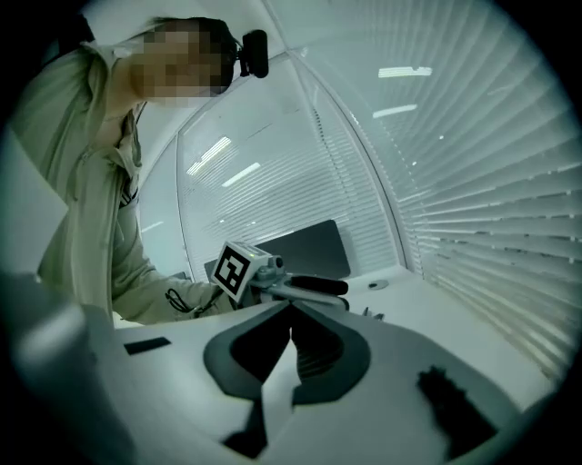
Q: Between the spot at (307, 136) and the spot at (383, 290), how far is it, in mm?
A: About 698 millimetres, straight-line.
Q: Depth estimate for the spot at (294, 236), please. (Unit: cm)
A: Somewhere near 56.4 centimetres.
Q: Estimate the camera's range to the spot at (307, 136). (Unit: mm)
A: 579 millimetres, roughly.
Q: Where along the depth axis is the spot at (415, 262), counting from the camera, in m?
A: Maybe 0.416 metres.
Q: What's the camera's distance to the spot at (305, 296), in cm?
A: About 16.0 centimetres from the camera.
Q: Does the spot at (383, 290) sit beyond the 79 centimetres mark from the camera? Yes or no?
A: No
